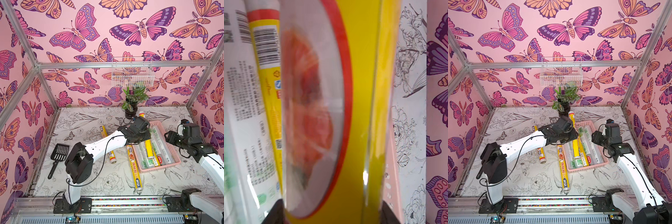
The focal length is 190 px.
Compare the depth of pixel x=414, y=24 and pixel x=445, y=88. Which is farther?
Pixel x=445, y=88
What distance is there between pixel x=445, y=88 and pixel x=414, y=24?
Roughly 7.0 inches
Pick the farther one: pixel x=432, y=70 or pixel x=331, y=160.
Pixel x=432, y=70
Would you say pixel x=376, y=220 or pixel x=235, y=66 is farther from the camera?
Pixel x=235, y=66
